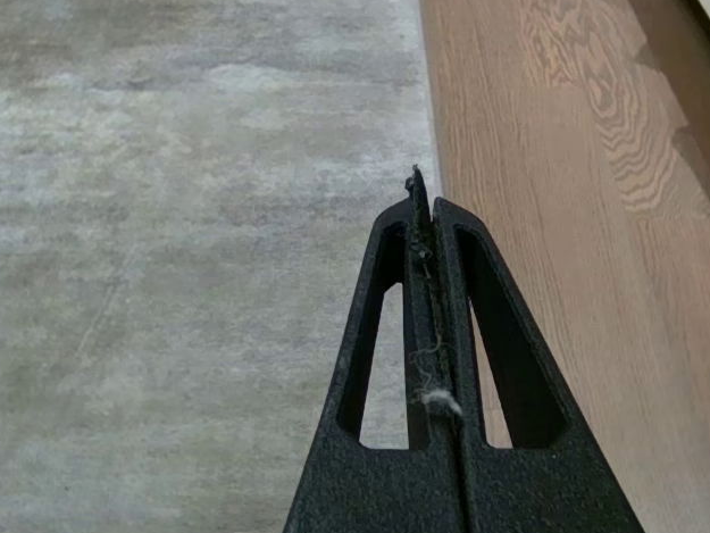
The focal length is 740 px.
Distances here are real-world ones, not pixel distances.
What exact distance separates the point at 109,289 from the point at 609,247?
0.675 metres

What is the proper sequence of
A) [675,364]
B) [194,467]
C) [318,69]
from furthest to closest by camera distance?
[318,69] → [675,364] → [194,467]

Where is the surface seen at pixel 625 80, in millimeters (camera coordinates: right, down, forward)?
(468, -323, 1258)

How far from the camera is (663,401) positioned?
0.856m

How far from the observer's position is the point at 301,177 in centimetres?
109.2

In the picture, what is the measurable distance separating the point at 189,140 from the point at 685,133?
78.9cm

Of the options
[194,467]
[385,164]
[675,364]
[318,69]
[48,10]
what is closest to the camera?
[194,467]

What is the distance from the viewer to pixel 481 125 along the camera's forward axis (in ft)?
3.868

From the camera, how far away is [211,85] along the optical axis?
4.036ft

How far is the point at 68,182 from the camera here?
3.547 ft

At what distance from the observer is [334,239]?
3.332ft

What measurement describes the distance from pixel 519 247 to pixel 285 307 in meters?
0.331

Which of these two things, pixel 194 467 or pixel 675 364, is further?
pixel 675 364

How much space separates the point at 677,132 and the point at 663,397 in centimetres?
50.6

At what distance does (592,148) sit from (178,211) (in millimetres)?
638

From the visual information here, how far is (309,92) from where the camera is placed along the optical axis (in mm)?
1220

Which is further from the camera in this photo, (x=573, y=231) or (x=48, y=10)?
(x=48, y=10)

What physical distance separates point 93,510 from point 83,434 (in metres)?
0.094

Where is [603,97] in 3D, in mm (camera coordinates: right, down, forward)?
(420, -286, 1230)

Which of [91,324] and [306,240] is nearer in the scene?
[91,324]

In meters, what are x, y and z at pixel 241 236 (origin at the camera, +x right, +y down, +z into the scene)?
(-0.155, -0.041, 1.016)

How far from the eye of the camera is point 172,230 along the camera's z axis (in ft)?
3.362

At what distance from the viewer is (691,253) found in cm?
100.5
